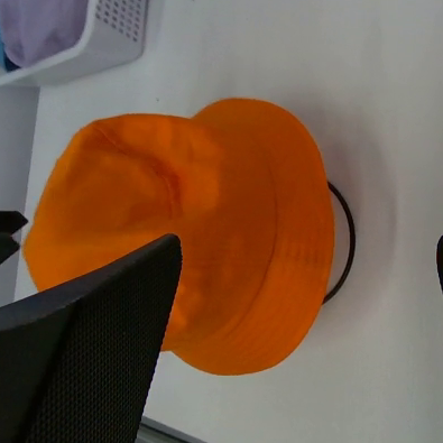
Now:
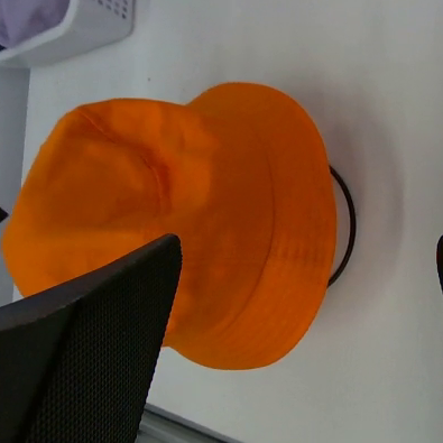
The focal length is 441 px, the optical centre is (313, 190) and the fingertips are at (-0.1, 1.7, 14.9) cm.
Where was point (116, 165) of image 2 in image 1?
[129, 175]
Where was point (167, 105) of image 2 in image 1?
[177, 119]
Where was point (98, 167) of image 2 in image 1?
[113, 177]
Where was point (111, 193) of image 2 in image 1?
[126, 200]
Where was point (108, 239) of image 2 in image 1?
[124, 243]
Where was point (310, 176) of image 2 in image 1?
[309, 182]
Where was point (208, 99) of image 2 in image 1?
[211, 112]
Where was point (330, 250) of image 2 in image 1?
[329, 252]
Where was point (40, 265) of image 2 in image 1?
[62, 267]
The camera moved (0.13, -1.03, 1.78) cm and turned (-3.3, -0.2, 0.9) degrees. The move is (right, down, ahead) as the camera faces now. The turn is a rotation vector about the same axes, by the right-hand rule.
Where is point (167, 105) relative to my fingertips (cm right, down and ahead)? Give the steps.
Match in image 1: (177, 119)
Lens distortion: small
With the camera's turn undone = (177, 119) rotated by (3.3, 0.2, -0.9) degrees = (176, 95)
Parallax in y = 95 − 105 = -10 px
Pixels from centre = 95 − 190 = -95 px
Depth = (focal length × move down − pixels from centre × move ahead) ÷ parallax = (441 × (-1.03) − (-95) × 1.78) ÷ (-10) = (-454.23 − (-169.1)) ÷ (-10) = -285.13 ÷ (-10) = 28.5 cm
Right of the camera = (x − centre x) × depth ÷ focal length = (167 − 313) × 28.5 ÷ 441 = -9.4 cm
Down from the camera = (y − centre y) × depth ÷ focal length = (105 − 190) × 28.5 ÷ 441 = -5.5 cm
Offset = (right, down, depth) − fingertips = (-9.4, -5.5, 28.5) − (-0.1, 1.7, 14.9) = (-9.3, -7.2, 13.6) cm
Between the fingers? no
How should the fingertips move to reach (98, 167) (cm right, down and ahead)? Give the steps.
Match in image 1: (113, 177)
Lens distortion: small
With the camera's turn undone = (113, 177) rotated by (3.3, 0.2, -0.9) degrees = (114, 155)
Parallax in x = 114 − 98 = 16 px
Pixels from centre = 114 − 313 = -199 px
Depth = (focal length × move right − pixels from centre × move ahead) ÷ parallax = (441 × 0.13 − (-199) × 1.78) ÷ 16 = (57.33 − (-354.22)) ÷ 16 = 411.55 ÷ 16 = 25.7 cm
Right of the camera ≈ -12.7 cm
Down from the camera ≈ -1.3 cm
Offset = (right, down, depth) − fingertips = (-12.7, -1.3, 25.7) − (-0.1, 1.7, 14.9) = (-12.6, -3.0, 10.8) cm
Between the fingers? no
